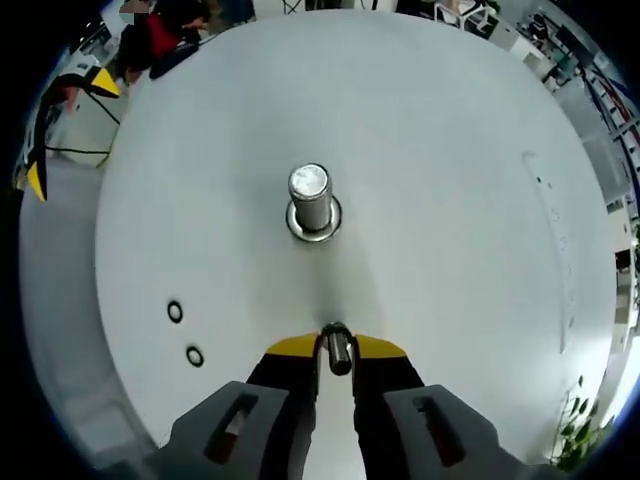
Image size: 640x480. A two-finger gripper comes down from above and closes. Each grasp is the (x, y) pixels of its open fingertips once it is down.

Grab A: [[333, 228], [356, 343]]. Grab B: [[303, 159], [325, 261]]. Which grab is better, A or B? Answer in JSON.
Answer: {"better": "B", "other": "misses"}

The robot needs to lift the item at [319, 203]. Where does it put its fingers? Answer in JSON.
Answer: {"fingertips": [[290, 169], [341, 248]]}

